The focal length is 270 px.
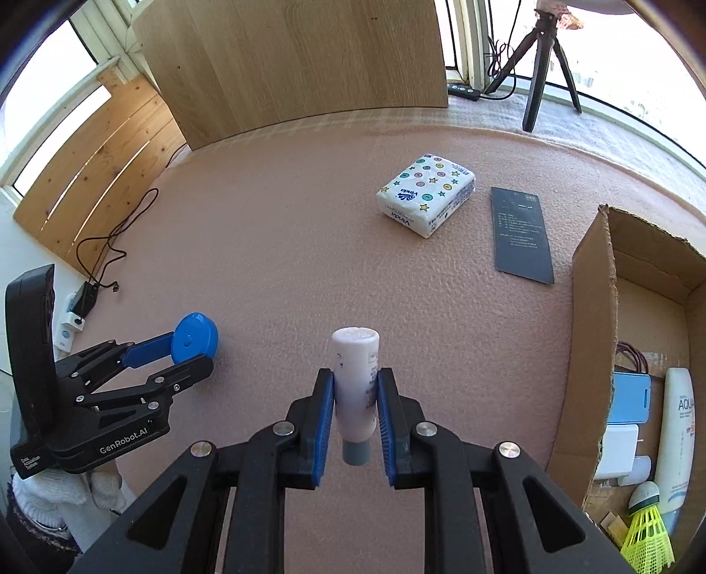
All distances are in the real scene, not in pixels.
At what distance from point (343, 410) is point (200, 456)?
6.8 centimetres

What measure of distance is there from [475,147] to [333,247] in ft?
0.662

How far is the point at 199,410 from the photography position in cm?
20.0

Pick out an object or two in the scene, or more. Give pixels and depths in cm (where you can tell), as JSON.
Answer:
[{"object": "yellow shuttlecock", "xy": [647, 526]}, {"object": "white lotion bottle", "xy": [677, 433]}, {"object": "tissue pack", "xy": [427, 194], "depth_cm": 19.6}, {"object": "dark card", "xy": [522, 234], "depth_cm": 19.1}, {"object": "small white tube", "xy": [356, 384], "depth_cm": 11.3}]

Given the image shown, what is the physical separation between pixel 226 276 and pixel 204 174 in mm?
277

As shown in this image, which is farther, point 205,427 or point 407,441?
point 205,427

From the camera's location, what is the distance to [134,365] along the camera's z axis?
0.167 m

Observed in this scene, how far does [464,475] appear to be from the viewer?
0.057 m

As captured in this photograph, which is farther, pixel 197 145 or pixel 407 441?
pixel 197 145

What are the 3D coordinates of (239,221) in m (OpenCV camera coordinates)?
(-0.135, -0.100, 0.289)

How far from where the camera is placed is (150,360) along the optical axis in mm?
181

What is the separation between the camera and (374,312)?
0.198 meters

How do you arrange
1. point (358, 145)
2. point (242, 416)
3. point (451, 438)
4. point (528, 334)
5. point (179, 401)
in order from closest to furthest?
point (451, 438) → point (528, 334) → point (242, 416) → point (179, 401) → point (358, 145)

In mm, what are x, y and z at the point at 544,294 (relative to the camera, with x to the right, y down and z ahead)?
(142, -9, 168)

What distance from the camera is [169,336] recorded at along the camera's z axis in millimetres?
197

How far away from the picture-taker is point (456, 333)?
176 millimetres

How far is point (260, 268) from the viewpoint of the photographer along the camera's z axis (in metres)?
0.246

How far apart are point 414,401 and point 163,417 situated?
0.135 metres
